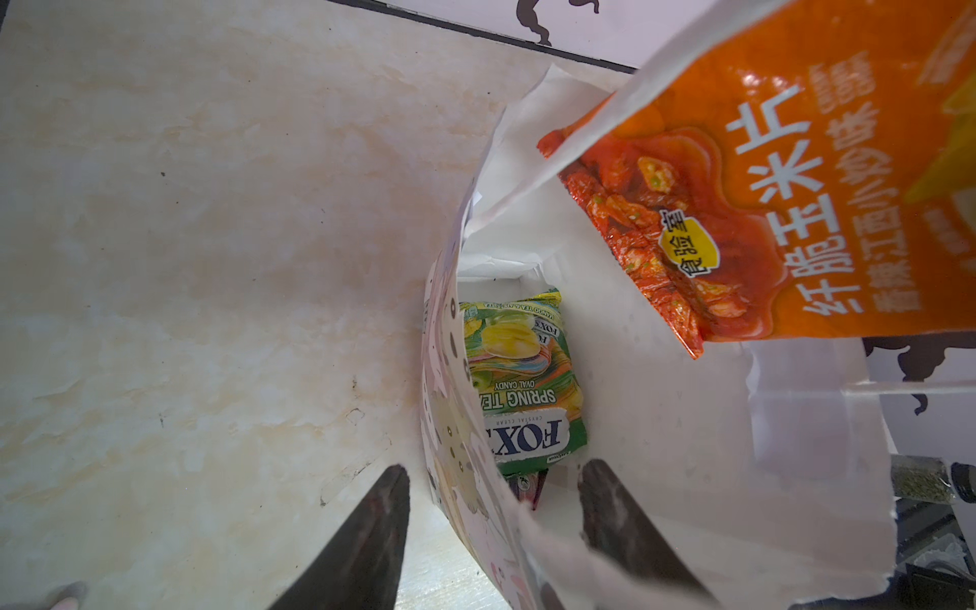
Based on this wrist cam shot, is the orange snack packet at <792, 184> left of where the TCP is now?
nope

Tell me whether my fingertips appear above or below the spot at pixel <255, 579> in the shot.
above

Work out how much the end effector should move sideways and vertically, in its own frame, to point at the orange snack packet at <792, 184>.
right 9.0 centimeters; up 6.9 centimeters

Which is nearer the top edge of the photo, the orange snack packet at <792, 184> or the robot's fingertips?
the orange snack packet at <792, 184>

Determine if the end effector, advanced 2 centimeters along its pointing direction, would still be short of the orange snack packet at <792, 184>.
yep

